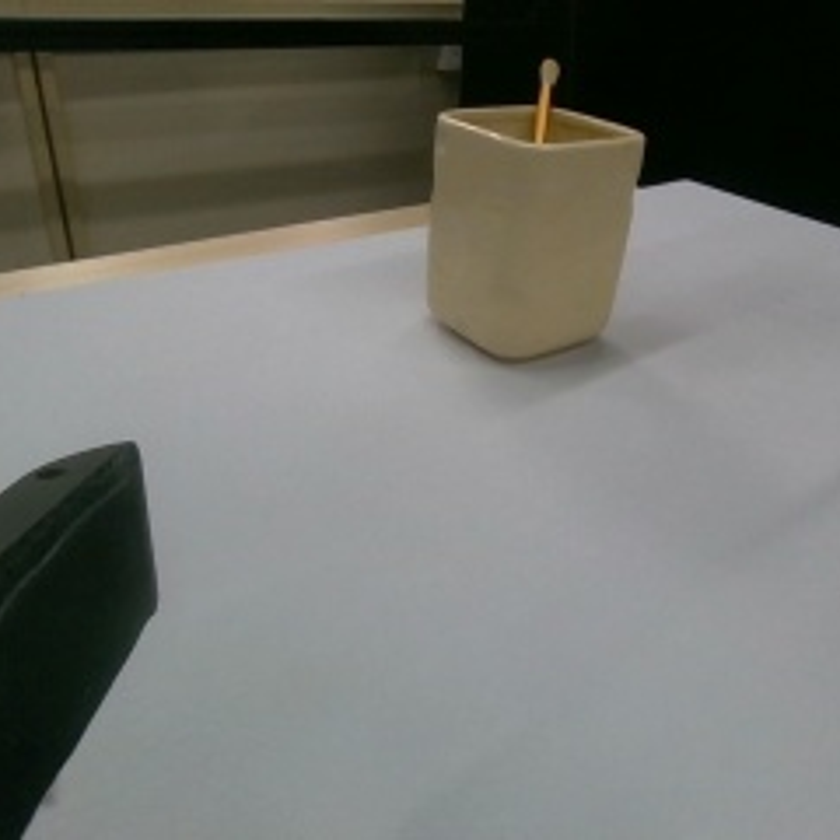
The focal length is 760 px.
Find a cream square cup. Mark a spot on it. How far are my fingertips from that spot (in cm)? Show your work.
Where the fingertips would meet: at (500, 464), depth: about 11.2 cm
Cream square cup: at (533, 225), depth: about 34.5 cm
Ahead = object depth - fingertip depth = 34.5 - 11.2 = 23.3 cm
Right of the fingertips: about 3.7 cm
Down from the fingertips: about -9.5 cm
Straight-line distance = sqrt(ahead^2 + right^2 + down^2) = sqrt(23.3^2 + 3.7^2 + (-9.5)^2) = 25.4 cm
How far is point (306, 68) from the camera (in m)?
1.61
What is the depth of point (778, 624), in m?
0.25
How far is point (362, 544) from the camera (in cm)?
26.6
